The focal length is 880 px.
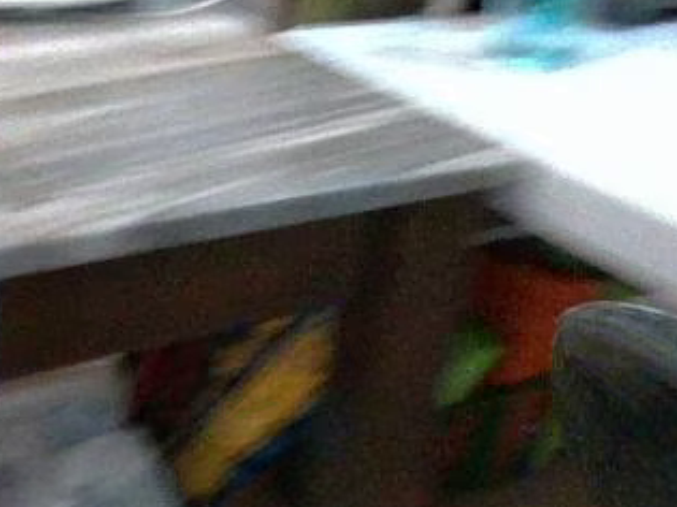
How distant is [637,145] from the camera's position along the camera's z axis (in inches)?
22.61

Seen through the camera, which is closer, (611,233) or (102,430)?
(611,233)

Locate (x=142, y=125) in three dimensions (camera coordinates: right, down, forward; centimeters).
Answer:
(-11.8, -7.7, 51.6)

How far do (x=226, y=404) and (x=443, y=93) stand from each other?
438 millimetres

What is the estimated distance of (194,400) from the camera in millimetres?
974

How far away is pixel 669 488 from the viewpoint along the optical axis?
0.08 meters

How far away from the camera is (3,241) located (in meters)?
0.37

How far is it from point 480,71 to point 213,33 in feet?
0.72

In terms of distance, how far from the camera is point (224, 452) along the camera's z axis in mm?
955

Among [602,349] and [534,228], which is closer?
[602,349]

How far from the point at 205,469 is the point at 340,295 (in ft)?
1.71

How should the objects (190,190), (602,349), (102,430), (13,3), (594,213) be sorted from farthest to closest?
1. (102,430)
2. (13,3)
3. (594,213)
4. (190,190)
5. (602,349)

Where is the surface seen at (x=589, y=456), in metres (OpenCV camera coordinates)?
(0.026, 0.022, 0.098)

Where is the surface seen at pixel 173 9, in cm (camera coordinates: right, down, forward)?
(-15.0, -22.2, 78.3)

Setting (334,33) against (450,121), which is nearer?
(450,121)

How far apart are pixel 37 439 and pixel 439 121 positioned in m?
0.57

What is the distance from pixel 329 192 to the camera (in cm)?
45.4

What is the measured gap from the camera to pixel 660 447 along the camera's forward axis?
3.34 inches

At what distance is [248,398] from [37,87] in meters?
0.45

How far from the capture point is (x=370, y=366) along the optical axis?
56.2 cm

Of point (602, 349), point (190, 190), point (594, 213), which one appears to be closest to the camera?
point (602, 349)

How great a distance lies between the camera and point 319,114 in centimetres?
55.8

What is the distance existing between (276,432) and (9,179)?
22.26 inches
